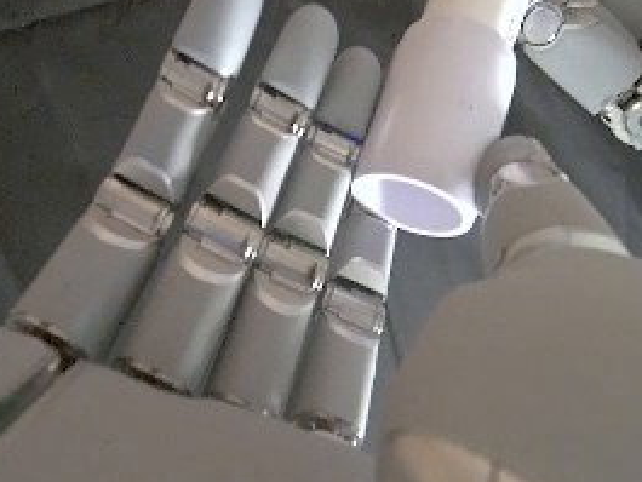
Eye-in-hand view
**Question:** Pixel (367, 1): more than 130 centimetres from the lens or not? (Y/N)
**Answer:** N.

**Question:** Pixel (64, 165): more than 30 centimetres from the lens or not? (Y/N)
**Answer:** Y.

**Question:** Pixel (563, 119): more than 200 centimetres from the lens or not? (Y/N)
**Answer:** N.

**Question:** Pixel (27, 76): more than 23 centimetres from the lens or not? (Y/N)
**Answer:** Y.

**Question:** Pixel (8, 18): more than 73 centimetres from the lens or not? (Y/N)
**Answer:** N.

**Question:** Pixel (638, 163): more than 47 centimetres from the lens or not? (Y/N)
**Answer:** Y.

